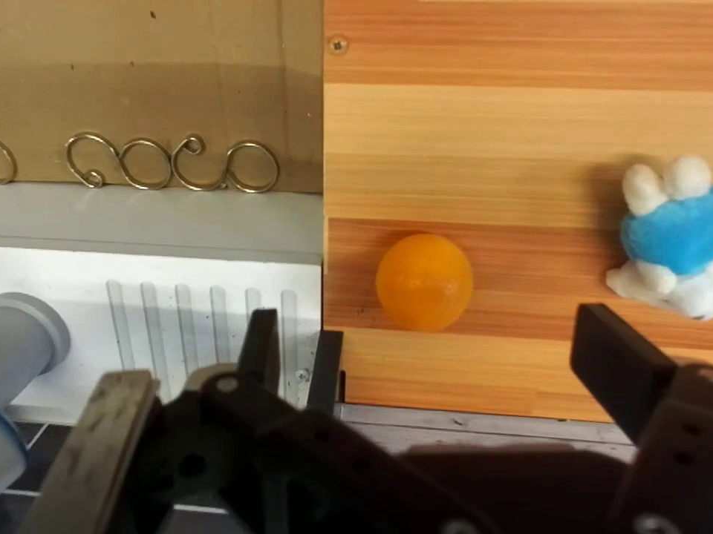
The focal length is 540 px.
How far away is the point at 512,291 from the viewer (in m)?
0.287

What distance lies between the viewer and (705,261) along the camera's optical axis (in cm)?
21.6

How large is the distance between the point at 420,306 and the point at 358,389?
0.088 metres

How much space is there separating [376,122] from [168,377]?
189mm

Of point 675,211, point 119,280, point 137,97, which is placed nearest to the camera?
point 675,211

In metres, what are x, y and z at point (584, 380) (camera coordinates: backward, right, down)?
(-0.158, 0.065, 0.032)

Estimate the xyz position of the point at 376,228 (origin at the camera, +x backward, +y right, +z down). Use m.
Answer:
(-0.279, 0.010, -0.020)

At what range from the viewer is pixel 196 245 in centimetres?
29.4

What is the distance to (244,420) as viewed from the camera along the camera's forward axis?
0.099 metres

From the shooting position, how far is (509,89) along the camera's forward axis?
24.0cm

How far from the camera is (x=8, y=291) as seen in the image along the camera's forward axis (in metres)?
0.297

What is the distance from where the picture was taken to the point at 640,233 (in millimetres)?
221

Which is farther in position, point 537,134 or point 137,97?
point 137,97

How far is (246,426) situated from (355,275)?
198 mm

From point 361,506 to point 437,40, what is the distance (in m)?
0.211

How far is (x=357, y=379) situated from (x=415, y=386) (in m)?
0.035

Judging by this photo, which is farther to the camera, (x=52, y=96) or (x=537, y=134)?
(x=52, y=96)

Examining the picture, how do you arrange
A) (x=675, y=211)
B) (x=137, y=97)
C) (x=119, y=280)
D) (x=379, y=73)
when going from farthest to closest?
(x=137, y=97), (x=119, y=280), (x=379, y=73), (x=675, y=211)

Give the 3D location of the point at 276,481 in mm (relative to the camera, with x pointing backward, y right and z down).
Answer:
(-93, -14, 37)

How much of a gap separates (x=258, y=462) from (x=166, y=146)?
12.05 inches

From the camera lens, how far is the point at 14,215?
32.7 cm

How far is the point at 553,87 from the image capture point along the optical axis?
23.8 cm

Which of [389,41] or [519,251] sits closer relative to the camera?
[389,41]
